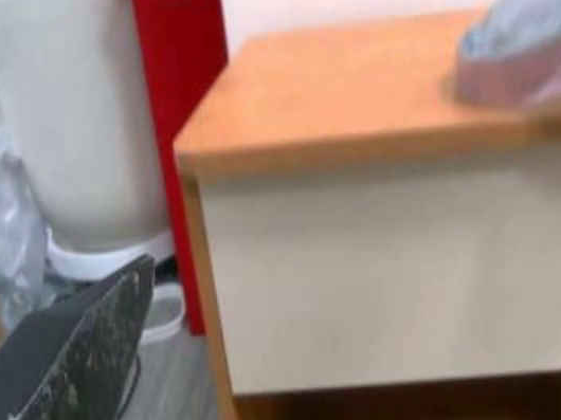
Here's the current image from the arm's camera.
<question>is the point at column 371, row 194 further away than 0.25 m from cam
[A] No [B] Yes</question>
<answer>B</answer>
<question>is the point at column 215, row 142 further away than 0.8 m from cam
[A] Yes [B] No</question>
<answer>B</answer>
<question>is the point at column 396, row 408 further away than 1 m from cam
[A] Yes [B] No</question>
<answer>B</answer>
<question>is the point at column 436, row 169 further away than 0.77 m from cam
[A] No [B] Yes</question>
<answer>A</answer>
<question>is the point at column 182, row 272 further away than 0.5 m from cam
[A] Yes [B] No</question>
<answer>A</answer>
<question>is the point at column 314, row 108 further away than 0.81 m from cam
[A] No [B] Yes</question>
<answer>A</answer>
